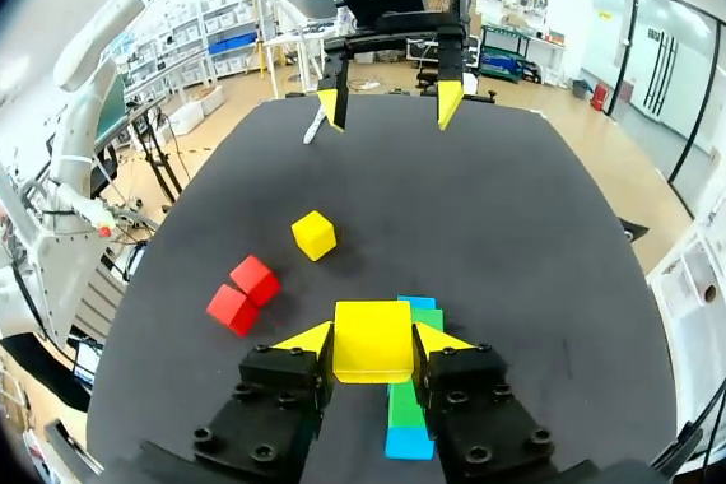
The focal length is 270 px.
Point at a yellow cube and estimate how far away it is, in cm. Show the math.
Pixel: (313, 231)
Opposite edges: (303, 217), (326, 252)
Span in pixels = √((326 − 303)² + (252 − 217)²) = 42 px
Real span ≈ 4.1 cm
Distance = focal length × real span / span in pixels = 270 × 4.1 / 42 = 26.4 cm
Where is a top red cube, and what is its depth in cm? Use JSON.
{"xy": [251, 275], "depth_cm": 21.3}
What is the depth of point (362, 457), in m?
0.14
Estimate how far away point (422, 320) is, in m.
0.16
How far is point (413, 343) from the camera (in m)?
0.10
